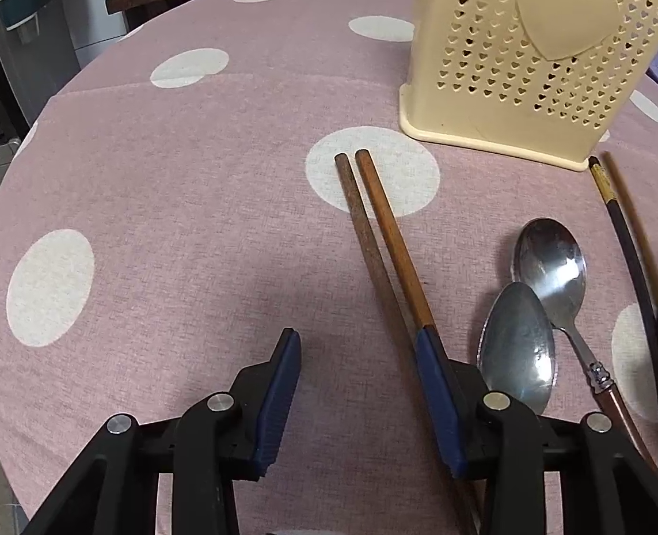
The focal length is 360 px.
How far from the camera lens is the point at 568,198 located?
172 mm

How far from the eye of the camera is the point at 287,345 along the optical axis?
4.50 inches

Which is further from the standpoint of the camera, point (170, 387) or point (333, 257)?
point (333, 257)

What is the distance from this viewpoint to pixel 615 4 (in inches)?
3.39

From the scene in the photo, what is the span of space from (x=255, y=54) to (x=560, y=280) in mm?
270

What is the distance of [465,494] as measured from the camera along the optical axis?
0.102 metres

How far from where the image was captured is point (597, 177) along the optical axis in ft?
0.584

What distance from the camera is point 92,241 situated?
15.7cm

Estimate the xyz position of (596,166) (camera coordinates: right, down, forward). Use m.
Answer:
(0.179, -0.066, 0.181)

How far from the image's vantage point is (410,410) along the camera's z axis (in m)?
0.120

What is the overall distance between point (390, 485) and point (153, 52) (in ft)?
1.230

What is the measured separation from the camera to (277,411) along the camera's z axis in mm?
88

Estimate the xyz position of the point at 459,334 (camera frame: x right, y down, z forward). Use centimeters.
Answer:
(5.2, 2.8, 13.4)

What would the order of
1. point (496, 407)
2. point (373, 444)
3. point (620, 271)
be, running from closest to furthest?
point (496, 407)
point (373, 444)
point (620, 271)

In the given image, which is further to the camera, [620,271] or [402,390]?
[620,271]

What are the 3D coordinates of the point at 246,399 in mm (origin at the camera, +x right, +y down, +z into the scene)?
(-22, 34, 85)

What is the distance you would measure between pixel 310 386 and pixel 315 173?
10.6cm

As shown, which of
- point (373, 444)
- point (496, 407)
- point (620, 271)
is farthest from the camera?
point (620, 271)

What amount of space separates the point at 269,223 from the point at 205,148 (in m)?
0.071

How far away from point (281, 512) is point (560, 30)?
0.765ft

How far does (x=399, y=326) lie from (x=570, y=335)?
0.080m

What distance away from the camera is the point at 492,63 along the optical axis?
0.141m

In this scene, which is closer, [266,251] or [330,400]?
[330,400]
